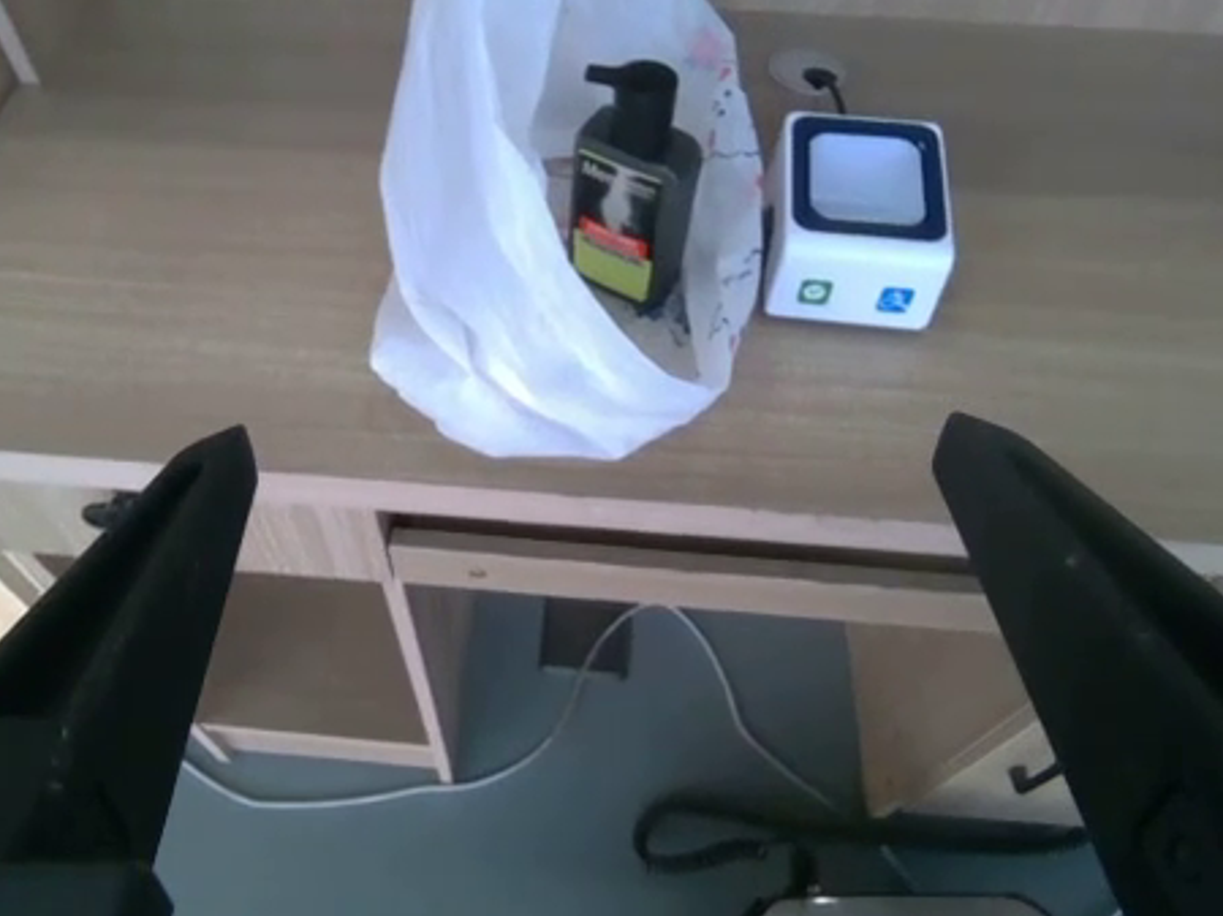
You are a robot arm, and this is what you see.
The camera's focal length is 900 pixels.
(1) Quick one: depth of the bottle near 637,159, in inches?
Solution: Approx. 17.5in
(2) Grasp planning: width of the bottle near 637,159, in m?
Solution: Approx. 0.064m
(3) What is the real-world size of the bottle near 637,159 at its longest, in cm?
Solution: Approx. 13.0cm
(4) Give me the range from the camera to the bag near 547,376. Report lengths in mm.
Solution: Approx. 394mm
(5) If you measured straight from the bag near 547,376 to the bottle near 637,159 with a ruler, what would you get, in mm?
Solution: Approx. 134mm
